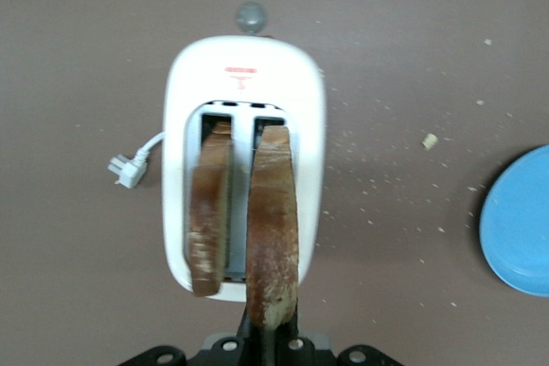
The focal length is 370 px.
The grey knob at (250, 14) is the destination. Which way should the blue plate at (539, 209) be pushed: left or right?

left

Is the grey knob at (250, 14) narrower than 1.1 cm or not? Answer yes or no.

no

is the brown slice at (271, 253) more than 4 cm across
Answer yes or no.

no

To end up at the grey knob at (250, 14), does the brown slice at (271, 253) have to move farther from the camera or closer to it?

farther

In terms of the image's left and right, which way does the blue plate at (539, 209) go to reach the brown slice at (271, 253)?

left

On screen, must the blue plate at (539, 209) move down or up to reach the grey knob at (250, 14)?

up

